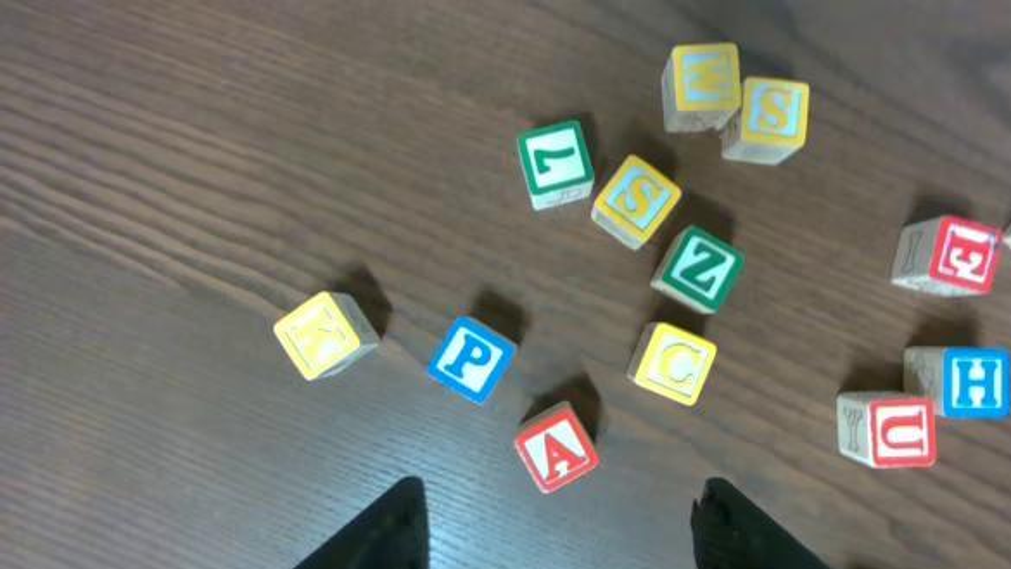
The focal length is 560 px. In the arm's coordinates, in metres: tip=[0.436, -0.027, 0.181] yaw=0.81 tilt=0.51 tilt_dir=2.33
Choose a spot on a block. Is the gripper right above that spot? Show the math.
Block: pixel (560, 448)
Where the gripper would land: (543, 399)
Gap right in the image ≈ 0.008 m
Gap up in the image ≈ -0.019 m
Image right, in the arm's axes = (cos(yaw), sin(yaw)) = (cos(0.81), sin(0.81)) = (0.689, 0.724)
Image up, in the arm's axes = (-sin(yaw), cos(yaw)) = (-0.724, 0.689)
Move = gap right × image right + gap up × image up = 0.008 × (0.689, 0.724) + (-0.019) × (-0.724, 0.689) = (0.019, -0.007) m
Goal = tip + move = (0.436, -0.027) + (0.019, -0.007) = (0.455, -0.034) m
Distance to move = √(0.019² + (-0.007)²) = 0.02025 m
Lined up (within 0.02 m)? 0.02025 ≥ 0.02, so no
